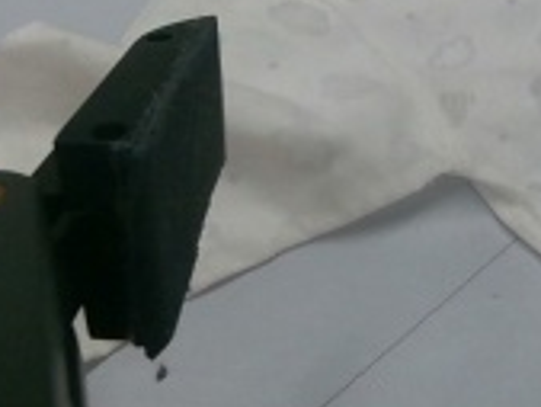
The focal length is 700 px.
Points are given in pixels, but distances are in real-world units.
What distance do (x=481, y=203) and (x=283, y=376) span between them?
0.258ft

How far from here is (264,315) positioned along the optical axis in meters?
0.197

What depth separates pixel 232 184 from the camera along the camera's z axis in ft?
0.702

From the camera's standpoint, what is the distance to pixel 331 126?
8.71 inches

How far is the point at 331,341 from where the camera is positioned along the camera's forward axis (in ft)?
0.635

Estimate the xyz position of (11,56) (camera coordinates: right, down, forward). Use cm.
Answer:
(-8.2, -4.8, 23.4)

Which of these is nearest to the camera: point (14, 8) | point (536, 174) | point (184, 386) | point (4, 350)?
point (4, 350)

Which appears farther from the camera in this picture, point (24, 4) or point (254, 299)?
point (24, 4)

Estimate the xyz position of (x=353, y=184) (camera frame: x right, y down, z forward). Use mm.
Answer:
(26, -6, 213)

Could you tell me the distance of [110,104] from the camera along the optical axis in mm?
86

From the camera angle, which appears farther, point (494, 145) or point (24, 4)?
point (24, 4)

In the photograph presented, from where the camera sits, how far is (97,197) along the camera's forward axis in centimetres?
8.0

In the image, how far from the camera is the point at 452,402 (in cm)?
18.6

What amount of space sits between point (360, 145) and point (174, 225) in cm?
13.6

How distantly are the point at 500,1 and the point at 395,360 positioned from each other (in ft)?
0.439

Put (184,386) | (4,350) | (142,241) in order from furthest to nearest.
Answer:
(184,386) > (142,241) > (4,350)

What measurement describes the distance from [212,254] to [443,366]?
0.072 m

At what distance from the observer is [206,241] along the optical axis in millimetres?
206

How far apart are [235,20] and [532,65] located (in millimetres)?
104

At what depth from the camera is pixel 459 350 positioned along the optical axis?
19.1 cm

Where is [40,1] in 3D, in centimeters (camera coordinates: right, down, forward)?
(-7.7, -6.9, 24.4)

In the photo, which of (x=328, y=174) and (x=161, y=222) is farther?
(x=328, y=174)

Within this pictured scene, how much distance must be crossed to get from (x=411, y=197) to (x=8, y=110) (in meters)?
0.127
